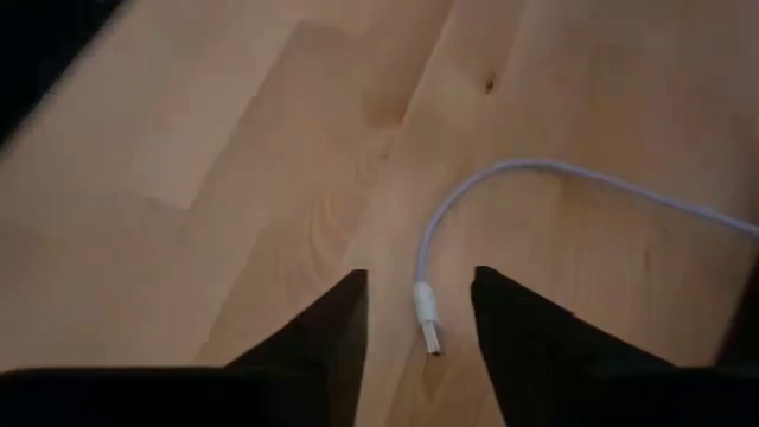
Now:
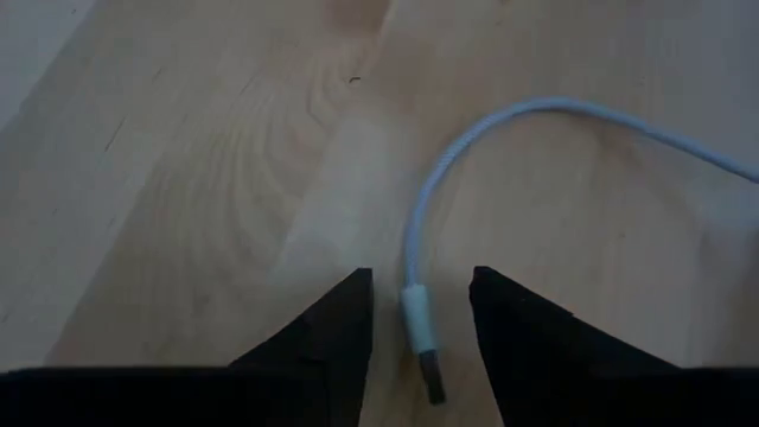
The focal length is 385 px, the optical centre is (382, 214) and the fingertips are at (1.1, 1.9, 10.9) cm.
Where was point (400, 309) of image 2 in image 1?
[417, 299]
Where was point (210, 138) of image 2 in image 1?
[297, 202]
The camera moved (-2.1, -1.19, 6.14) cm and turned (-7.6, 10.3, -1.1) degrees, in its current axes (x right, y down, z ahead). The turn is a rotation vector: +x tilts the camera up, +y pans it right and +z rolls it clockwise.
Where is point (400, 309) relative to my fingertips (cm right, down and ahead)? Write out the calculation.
In image 1: (417, 299)
Lens distortion: small
With the camera's turn undone = (417, 299) rotated by (7.6, -10.3, 1.1) degrees = (346, 247)
Parallax in y = 247 − 309 = -62 px
Pixels from centre = 247 − 214 = 33 px
Depth = (focal length × move down − pixels from centre × move ahead) / parallax = (385 × (-1.19) − 33 × 6.14) / (-62) = (-458.15 − 202.62) / (-62) = -660.77 / (-62) = 10.7 cm
Right of the camera = (x − centre x) × depth / focal length = (400 − 382) × 10.7 / 385 = 0.5 cm
Down from the camera = (y − centre y) × depth / focal length = (309 − 214) × 10.7 / 385 = 2.6 cm
From the fingertips = (right, down, depth) − fingertips = (0.5, 2.6, 10.7) − (1.1, 1.9, 10.9) = (-0.6, 0.7, -0.2) cm
Would the fingertips close on that exact spot? yes
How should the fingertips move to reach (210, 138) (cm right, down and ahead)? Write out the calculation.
In image 1: (297, 202)
Lens distortion: small, but the point shifts too little to triangulate reliably
Depth ≈ 11.3 cm
Right of the camera = (x − centre x) × depth / focal length = (210 − 382) × 11.3 / 385 = -5.0 cm
Down from the camera = (y − centre y) × depth / focal length = (138 − 214) × 11.3 / 385 = -2.2 cm
From the fingertips = (right, down, depth) − fingertips = (-5.0, -2.2, 11.3) − (1.1, 1.9, 10.9) = (-6.1, -4.1, 0.4) cm
Would the fingertips close on that exact spot? no
